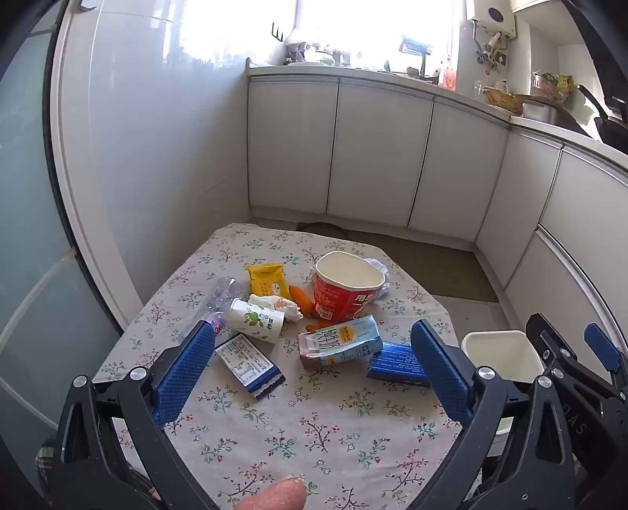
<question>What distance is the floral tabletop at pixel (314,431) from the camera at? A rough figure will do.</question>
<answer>26 centimeters</answer>
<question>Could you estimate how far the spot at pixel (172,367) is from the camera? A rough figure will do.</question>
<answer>7 centimeters</answer>
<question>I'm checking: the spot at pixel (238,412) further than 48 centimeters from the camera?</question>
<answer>No</answer>
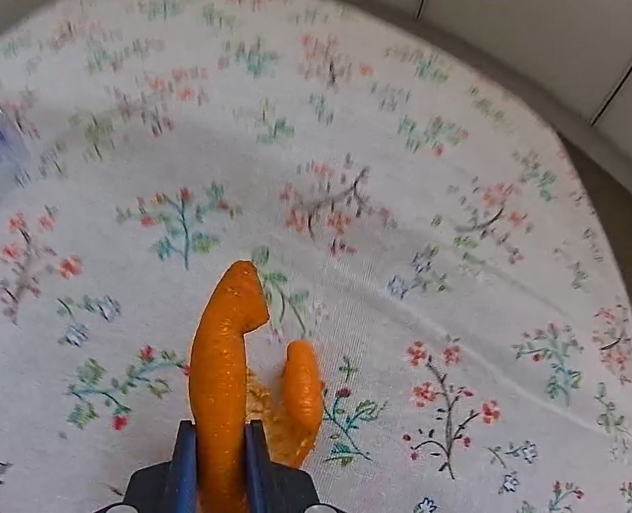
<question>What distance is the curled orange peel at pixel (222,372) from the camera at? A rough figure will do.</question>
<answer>11 centimeters</answer>
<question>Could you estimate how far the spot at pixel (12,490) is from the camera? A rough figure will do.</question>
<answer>12 centimeters</answer>
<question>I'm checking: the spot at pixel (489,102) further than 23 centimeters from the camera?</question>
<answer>Yes</answer>
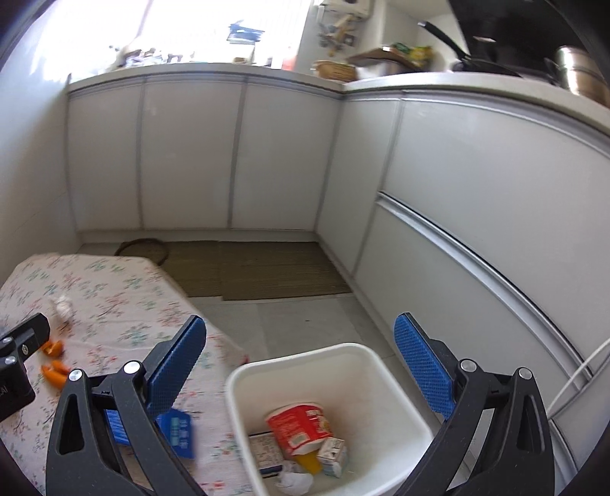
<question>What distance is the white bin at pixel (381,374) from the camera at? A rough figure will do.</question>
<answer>30 centimeters</answer>
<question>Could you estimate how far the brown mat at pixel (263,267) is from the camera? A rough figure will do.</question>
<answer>95 centimeters</answer>
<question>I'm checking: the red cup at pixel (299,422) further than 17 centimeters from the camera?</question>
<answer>Yes</answer>
